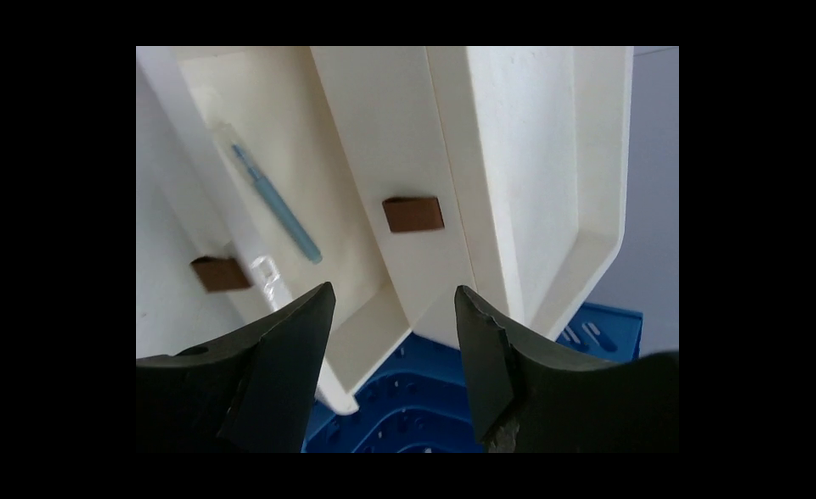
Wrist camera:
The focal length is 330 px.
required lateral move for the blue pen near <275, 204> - left
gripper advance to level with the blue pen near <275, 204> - 110 mm
